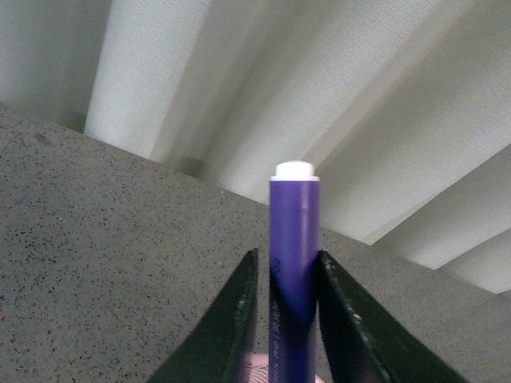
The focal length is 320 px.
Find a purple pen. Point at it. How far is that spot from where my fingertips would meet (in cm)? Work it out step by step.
Where the fingertips would meet: pixel (283, 262), depth ≈ 10.2 cm
Purple pen: pixel (295, 185), depth ≈ 8.8 cm
Ahead = object depth - fingertip depth = 8.8 - 10.2 = -1.4 cm
Right of the fingertips ≈ 0.2 cm
Down from the fingertips ≈ -2.4 cm
Total distance = √(ahead² + right² + down²) = √((-1.4)² + 0.2² + (-2.4)²) = 2.8 cm
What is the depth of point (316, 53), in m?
0.265
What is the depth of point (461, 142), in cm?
31.4
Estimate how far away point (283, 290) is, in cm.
8.9
